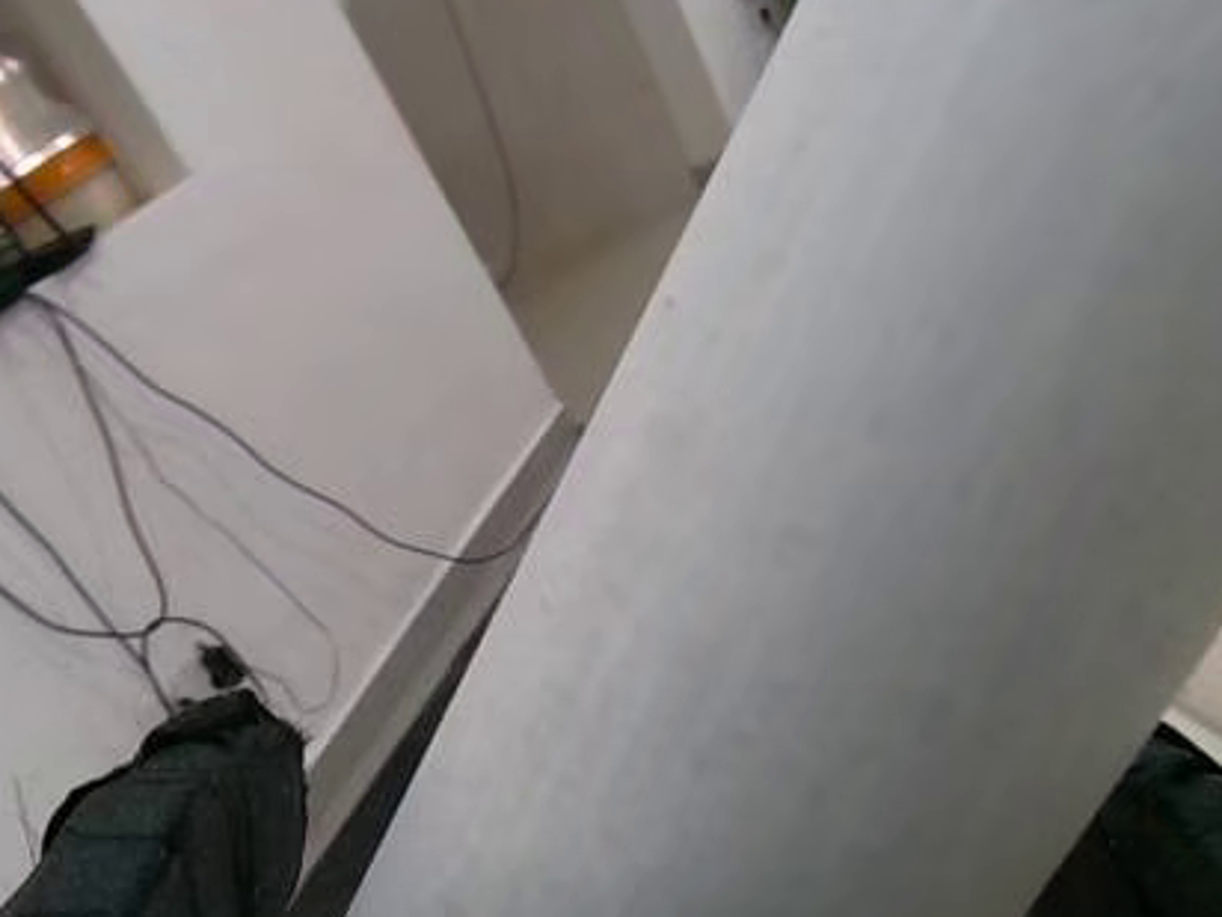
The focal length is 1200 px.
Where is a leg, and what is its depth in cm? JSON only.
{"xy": [781, 657], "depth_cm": 6.2}
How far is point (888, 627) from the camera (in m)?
0.061
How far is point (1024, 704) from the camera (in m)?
0.063
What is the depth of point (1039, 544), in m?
0.060
